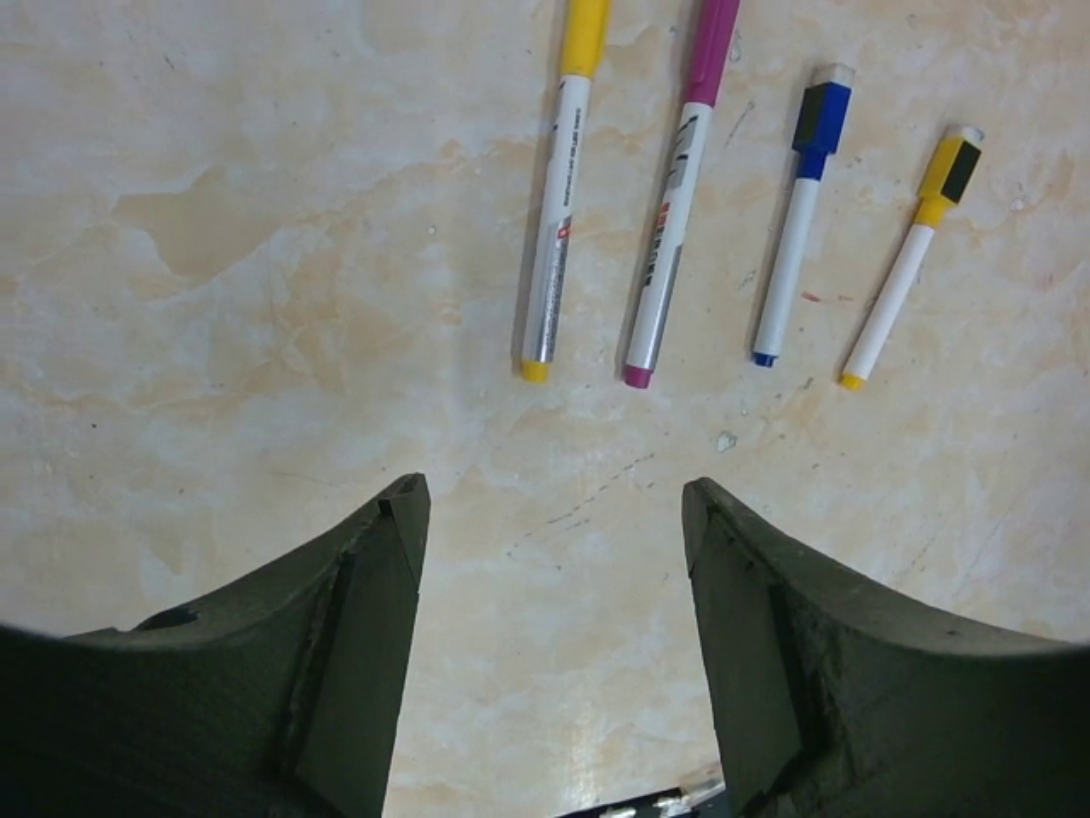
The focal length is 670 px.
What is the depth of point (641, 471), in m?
0.26
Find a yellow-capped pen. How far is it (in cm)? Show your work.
Location: (956, 157)
Endpoints: (853, 388), (969, 127)
Size in pixels = sqrt((969 - 853)^2 + (388 - 127)^2) = 286 px
Actual size ≈ 11.2 cm
Distance from the camera = focal length * actual size / size in pixels = 670 * 11.2 / 286 = 26.2 cm
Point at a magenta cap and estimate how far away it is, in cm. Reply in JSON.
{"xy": [702, 75], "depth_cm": 22.0}
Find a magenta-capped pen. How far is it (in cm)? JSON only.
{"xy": [644, 336], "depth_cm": 23.8}
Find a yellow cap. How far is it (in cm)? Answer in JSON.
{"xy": [585, 24], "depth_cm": 20.7}
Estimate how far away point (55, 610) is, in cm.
20.6
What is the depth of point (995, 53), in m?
0.27
